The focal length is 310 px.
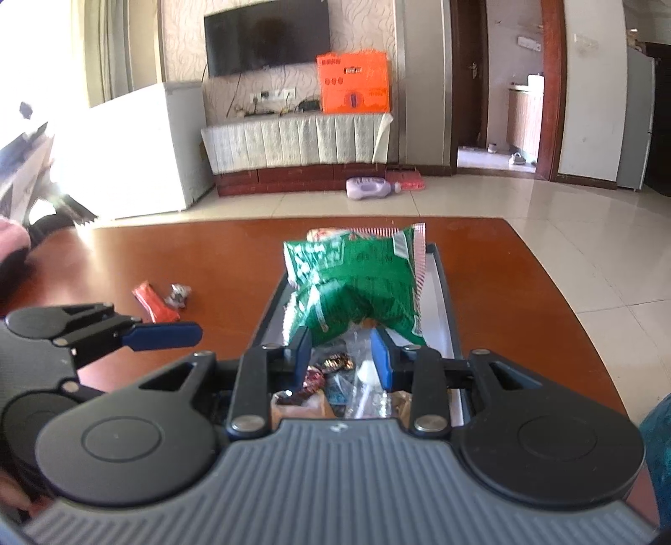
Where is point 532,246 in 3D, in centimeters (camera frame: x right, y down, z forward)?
(91.9, -4.1, 129.6)

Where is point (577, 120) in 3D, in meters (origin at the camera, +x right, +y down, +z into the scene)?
(2.006, -1.147, 1.877)

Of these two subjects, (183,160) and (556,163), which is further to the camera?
(556,163)

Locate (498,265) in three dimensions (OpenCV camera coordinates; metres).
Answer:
(0.222, 0.014, 0.400)

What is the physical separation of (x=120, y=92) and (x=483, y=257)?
2.965 metres

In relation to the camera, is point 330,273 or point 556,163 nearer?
point 330,273

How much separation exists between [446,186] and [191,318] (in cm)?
201.7

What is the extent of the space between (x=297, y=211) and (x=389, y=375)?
172.8 centimetres

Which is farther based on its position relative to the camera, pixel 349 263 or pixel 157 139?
pixel 157 139

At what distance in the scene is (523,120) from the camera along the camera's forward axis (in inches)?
106.00

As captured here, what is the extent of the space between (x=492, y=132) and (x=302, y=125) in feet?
8.321

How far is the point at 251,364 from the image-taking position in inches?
3.05

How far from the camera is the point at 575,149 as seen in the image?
2012 millimetres

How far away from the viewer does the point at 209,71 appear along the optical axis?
1893 millimetres

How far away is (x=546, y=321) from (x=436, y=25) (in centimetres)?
221.9

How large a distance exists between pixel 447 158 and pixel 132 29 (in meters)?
2.952

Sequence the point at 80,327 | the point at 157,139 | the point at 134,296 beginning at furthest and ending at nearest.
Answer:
the point at 157,139 > the point at 134,296 > the point at 80,327

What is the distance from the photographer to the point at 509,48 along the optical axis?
8.530 feet

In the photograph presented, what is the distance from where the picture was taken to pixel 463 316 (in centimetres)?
32.2

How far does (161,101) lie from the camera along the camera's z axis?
149.5cm

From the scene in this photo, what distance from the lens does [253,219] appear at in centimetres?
56.8

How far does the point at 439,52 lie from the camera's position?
69.73 inches

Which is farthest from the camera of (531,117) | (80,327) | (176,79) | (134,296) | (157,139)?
(531,117)
